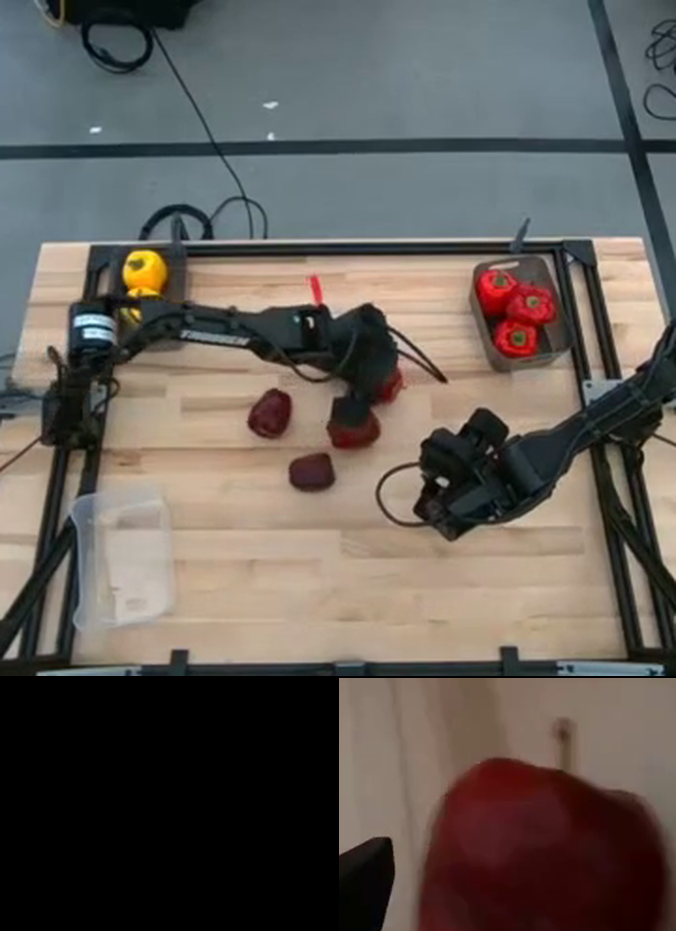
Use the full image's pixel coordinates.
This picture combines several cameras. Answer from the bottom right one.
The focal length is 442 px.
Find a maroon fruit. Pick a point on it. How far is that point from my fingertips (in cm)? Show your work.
Where the fingertips would meet: at (557, 861), depth ≈ 11.0 cm
Maroon fruit: at (540, 890), depth ≈ 10.7 cm
Ahead = object depth - fingertip depth = 10.7 - 11.0 = -0.3 cm
Right of the fingertips ≈ -0.4 cm
Down from the fingertips ≈ 0.7 cm
Distance = √(ahead² + right² + down²) = √((-0.3)² + (-0.4)² + 0.7²) = 0.9 cm
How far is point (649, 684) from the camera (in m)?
0.19
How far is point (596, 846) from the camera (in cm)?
10.9
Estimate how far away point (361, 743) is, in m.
0.21
